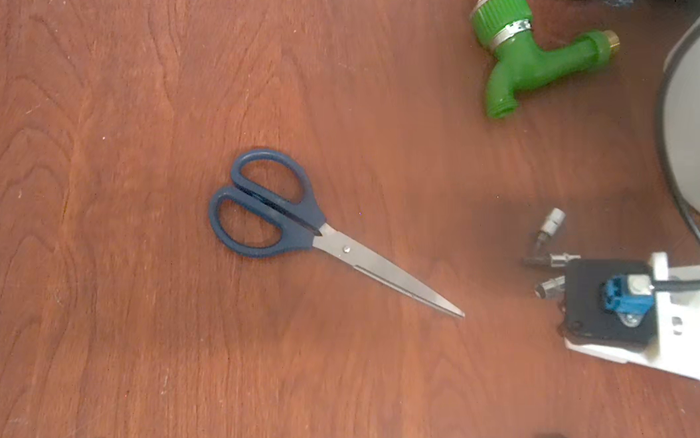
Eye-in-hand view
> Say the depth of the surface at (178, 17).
32.7 centimeters
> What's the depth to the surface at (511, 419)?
26.4 centimeters
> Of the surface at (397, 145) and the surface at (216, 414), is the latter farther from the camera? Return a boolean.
False
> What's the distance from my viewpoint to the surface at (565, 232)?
30.2 centimeters
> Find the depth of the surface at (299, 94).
31.5 centimeters
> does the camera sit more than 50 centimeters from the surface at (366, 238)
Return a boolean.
False
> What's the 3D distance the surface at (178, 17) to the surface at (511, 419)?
34.0 centimeters
